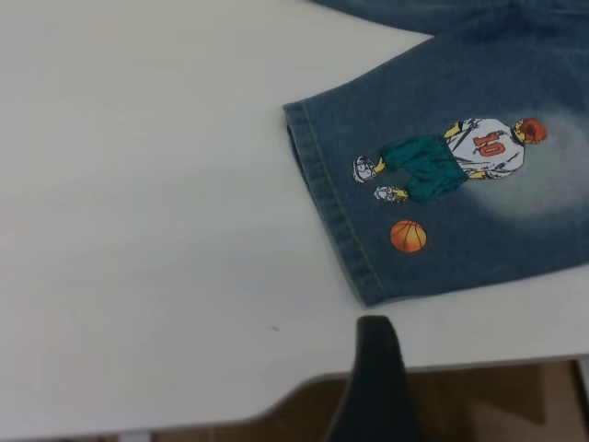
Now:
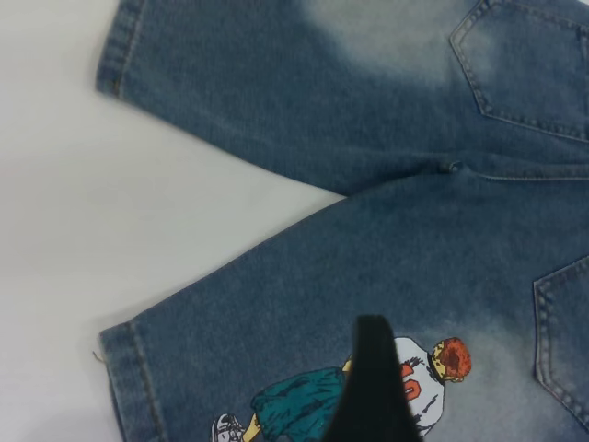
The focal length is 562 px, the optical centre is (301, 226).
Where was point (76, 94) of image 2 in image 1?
[250, 17]
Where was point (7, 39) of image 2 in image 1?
out of view
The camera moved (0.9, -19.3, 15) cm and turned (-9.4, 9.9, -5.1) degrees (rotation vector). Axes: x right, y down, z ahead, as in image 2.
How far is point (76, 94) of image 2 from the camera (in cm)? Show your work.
Same point in image 1: (250, 17)
Lens distortion: small
With the camera's turn undone = (250, 17) rotated by (9.4, -9.9, 5.1) degrees = (167, -113)
Disparity in y = -113 - 94 = -207 px
Pixels from centre = -113 - 226 = -339 px
Depth = (focal length * move down - pixels from centre * move ahead) / disparity = (562 * (-19.3) - (-339) * 15) / (-207) = (-10846.6 - (-5085)) / (-207) = -5761.6 / (-207) = 27.8 cm
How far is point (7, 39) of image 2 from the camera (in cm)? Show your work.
Same point in image 1: out of view, so can't triangulate
Estimated depth ~ 26.7 cm
